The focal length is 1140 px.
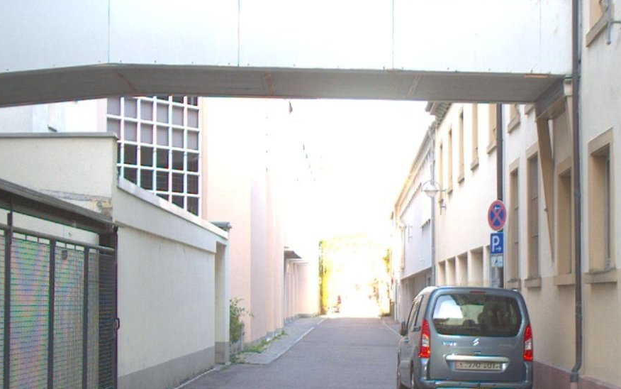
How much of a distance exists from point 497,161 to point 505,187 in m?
1.61

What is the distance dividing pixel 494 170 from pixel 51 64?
12.6m

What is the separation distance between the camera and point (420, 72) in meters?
15.6

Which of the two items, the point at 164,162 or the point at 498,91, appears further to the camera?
the point at 164,162

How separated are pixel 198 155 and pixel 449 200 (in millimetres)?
8555

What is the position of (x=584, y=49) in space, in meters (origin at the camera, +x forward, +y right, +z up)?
(15.49, 3.72, 1.88)

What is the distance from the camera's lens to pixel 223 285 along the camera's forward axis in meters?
27.0

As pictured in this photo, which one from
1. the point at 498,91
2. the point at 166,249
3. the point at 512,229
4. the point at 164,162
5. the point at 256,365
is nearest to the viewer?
the point at 498,91

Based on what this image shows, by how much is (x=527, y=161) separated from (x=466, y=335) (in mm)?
5291

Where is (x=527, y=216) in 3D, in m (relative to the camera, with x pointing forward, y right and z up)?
(20.62, 3.95, -0.38)

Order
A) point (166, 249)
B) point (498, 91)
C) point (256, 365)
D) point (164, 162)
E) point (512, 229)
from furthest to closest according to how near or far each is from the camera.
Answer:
point (164, 162) → point (256, 365) → point (512, 229) → point (166, 249) → point (498, 91)

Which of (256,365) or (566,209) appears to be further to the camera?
(256,365)

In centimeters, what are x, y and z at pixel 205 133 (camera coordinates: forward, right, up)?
(3332, -300, 167)

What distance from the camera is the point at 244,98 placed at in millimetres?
17789

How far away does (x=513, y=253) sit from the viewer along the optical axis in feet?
73.9

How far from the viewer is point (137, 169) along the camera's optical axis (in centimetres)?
3132

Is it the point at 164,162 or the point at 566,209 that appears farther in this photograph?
the point at 164,162

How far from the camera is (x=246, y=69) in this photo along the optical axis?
614 inches

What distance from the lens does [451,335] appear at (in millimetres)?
16352

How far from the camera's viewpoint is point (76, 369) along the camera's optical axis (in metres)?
14.3

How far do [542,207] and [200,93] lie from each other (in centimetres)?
598

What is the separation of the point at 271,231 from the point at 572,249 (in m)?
26.1

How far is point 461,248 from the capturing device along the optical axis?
1296 inches
